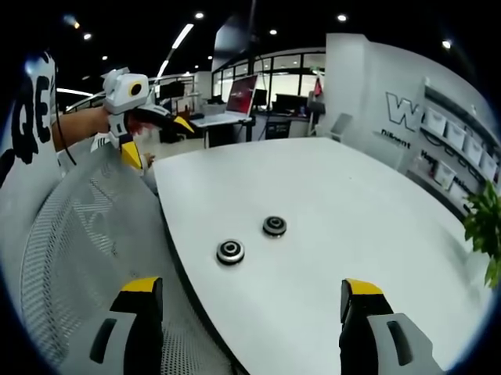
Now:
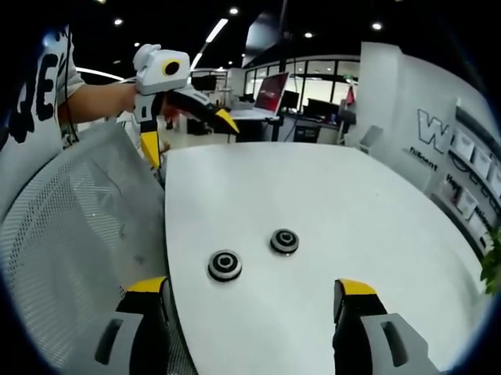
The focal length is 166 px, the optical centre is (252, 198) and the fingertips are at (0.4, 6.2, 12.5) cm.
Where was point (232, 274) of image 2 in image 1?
[237, 257]
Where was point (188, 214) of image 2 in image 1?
[186, 214]
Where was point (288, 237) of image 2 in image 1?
[277, 221]
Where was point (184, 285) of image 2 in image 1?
[198, 273]
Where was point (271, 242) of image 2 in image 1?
[263, 228]
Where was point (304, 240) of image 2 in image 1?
[291, 223]
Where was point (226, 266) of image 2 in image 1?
[232, 251]
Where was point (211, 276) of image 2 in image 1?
[220, 262]
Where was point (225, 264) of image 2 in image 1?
[231, 250]
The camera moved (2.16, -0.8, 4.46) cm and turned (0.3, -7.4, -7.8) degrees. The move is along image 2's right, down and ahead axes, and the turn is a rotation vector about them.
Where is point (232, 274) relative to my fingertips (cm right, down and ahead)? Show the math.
In image 1: (237, 257)
Lens distortion: small
With the camera's turn undone = (237, 257) rotated by (-0.3, 7.4, 7.8) degrees = (251, 256)
Parallax in x = 251 − 232 = 19 px
Pixels from centre = 251 − 252 = -1 px
Depth = (focal length × move right − pixels from centre × move ahead) ÷ parallax = (166 × 2.16 − (-1) × 4.46) ÷ 19 = (358.56 − (-4.46)) ÷ 19 = 363.02 ÷ 19 = 19.1 cm
Right of the camera ≈ -2.5 cm
Down from the camera ≈ 9.4 cm
From the fingertips = (right, down, depth) − fingertips = (-2.5, 9.4, 19.1) − (0.4, 6.2, 12.5) = (-2.9, 3.2, 6.6) cm
Between the fingers? no
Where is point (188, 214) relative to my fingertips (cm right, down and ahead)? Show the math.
In image 1: (186, 214)
Lens distortion: small
With the camera's turn undone = (186, 214) rotated by (-0.3, 7.4, 7.8) degrees = (208, 207)
Parallax in x = 208 − 188 = 20 px
Pixels from centre = 208 − 252 = -44 px
Depth = (focal length × move right − pixels from centre × move ahead) ÷ parallax = (166 × 2.16 − (-44) × 4.46) ÷ 20 = (358.56 − (-196.24)) ÷ 20 = 554.8 ÷ 20 = 27.7 cm
Right of the camera ≈ -11.4 cm
Down from the camera ≈ 2.8 cm
From the fingertips = (right, down, depth) − fingertips = (-11.4, 2.8, 27.7) − (0.4, 6.2, 12.5) = (-11.8, -3.4, 15.2) cm
Between the fingers? no
